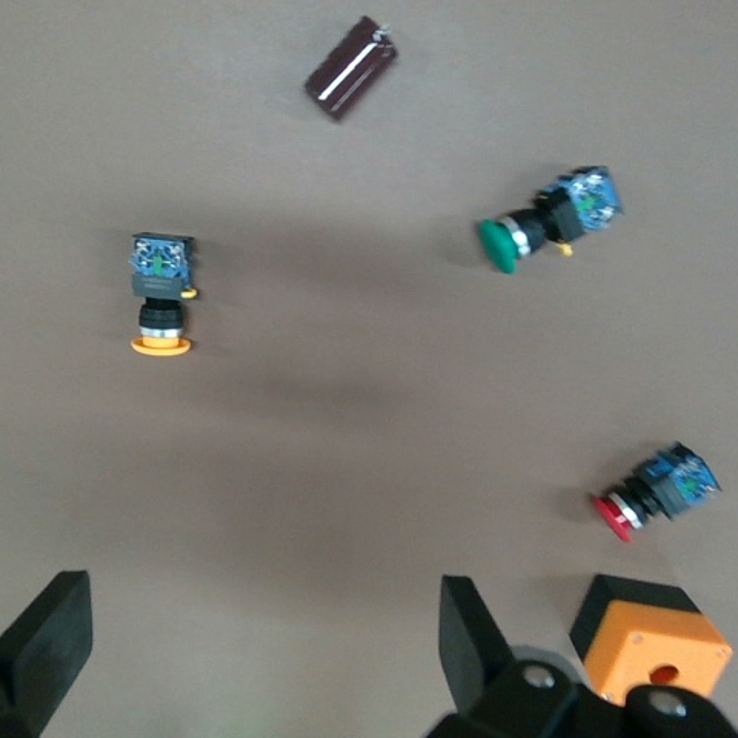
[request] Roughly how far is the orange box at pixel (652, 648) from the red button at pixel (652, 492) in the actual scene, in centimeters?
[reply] 11.3 centimeters.
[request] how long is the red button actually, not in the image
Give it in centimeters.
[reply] 8.0 centimeters.
